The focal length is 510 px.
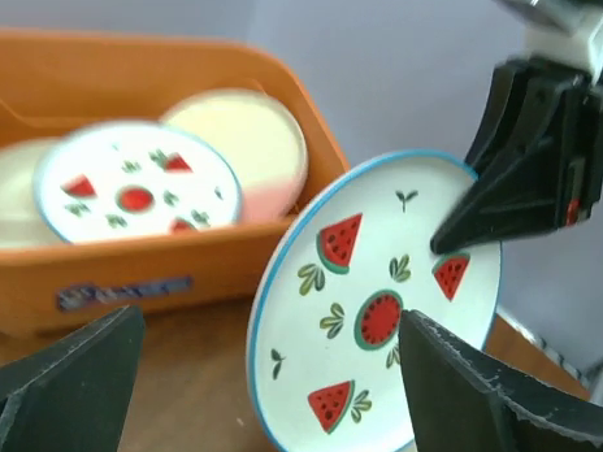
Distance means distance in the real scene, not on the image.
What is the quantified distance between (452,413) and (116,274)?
14.54 inches

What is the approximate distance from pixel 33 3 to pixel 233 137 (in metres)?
0.25

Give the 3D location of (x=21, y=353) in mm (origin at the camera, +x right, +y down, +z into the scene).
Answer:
(-264, 121, 468)

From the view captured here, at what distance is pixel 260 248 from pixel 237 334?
0.419 feet

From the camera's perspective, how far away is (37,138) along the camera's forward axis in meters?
0.58

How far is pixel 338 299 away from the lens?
29.3 cm

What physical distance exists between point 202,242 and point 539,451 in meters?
0.37

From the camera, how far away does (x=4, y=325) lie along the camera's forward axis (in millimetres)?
445

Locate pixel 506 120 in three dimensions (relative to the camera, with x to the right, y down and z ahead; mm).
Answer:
(127, -66, 316)

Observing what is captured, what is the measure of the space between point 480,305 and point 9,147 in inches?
20.37

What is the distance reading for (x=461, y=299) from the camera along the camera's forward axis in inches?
13.89

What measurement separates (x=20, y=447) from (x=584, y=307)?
734 mm

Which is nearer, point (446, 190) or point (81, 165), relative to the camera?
point (446, 190)

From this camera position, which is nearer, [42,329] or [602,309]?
[42,329]

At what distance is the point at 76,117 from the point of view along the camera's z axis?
0.59 m

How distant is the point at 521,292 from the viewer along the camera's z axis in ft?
2.38

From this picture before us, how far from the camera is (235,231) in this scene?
425 mm

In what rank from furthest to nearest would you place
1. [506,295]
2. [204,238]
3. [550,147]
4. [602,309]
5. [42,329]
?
[506,295]
[602,309]
[42,329]
[204,238]
[550,147]

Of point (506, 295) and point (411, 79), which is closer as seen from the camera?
point (411, 79)

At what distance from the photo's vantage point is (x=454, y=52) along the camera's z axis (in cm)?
64.0

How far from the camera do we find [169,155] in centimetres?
58.0

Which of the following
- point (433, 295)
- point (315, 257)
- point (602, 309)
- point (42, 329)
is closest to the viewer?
point (315, 257)

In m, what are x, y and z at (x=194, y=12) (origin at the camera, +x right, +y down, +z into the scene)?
(-0.153, -0.303, 0.722)
